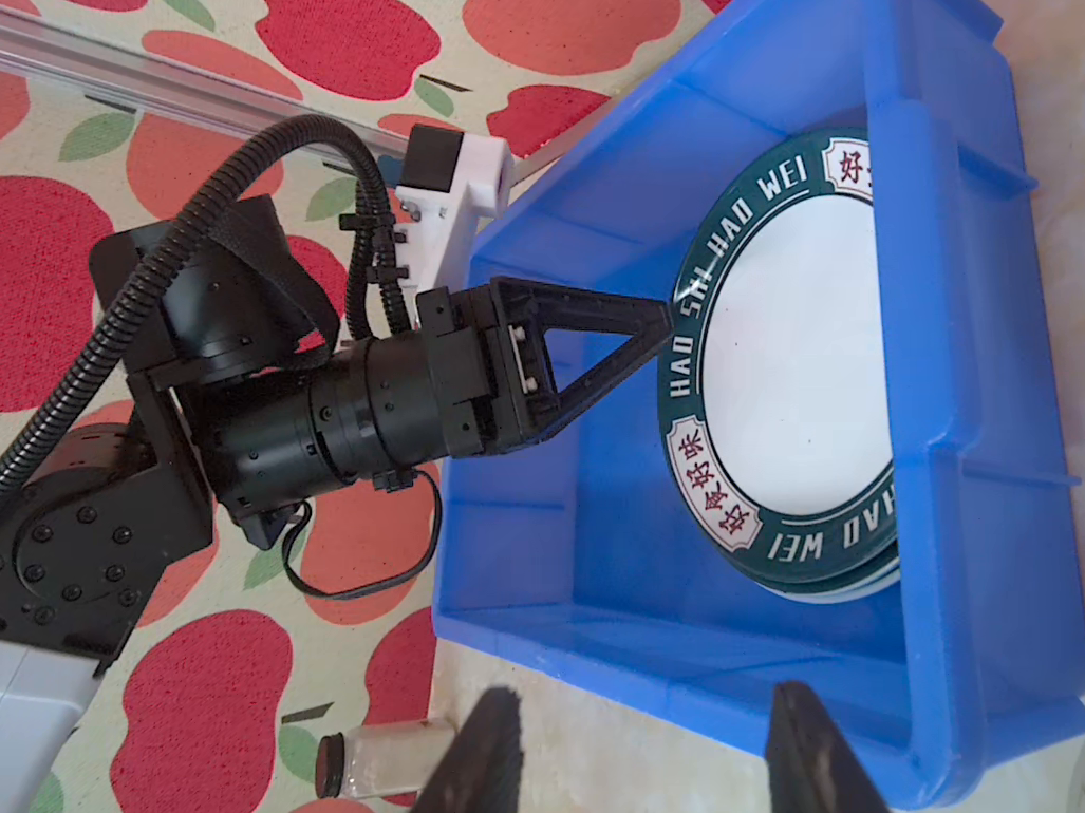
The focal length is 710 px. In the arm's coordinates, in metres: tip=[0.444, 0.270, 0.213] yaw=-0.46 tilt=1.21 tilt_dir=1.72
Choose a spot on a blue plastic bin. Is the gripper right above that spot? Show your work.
Blue plastic bin: pixel (591, 586)
Spot straight below the gripper: (633, 722)
Offset right in the image ≈ -0.343 m
Offset up in the image ≈ 0.043 m
Image right, in the arm's axes = (cos(yaw), sin(yaw)) = (cos(-0.46), sin(-0.46)) = (0.896, -0.444)
Image up, in the arm's axes = (-sin(yaw), cos(yaw)) = (0.444, 0.896)
Move = offset right * image right + offset up * image up = -0.343 * (0.896, -0.444) + 0.043 * (0.444, 0.896) = (-0.288, 0.191) m
New position = tip + move = (0.444, 0.270) + (-0.288, 0.191) = (0.156, 0.461) m
Length of the move = sqrt((-0.288)^2 + 0.191^2) = 0.346 m
Lined up (within 0.02 m)? 0.346 >= 0.02, so no
